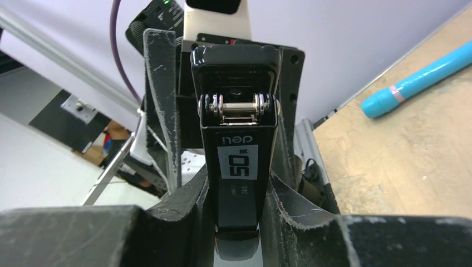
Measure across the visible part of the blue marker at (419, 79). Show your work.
True span ~ 3.3 cm
Edges: (415, 72), (424, 89)
Span in pixels = sqrt((424 - 415)**2 + (89 - 72)**2) = 19 px
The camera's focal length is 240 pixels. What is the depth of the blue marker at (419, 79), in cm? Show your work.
Depth = focal length * true span / span in pixels = 240 * 3.3 / 19 = 41.7 cm
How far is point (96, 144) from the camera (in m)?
2.549
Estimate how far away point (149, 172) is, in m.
0.520
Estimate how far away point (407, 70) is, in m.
0.502
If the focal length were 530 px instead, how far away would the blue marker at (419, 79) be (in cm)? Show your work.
Depth = focal length * true span / span in pixels = 530 * 3.3 / 19 = 92.1 cm
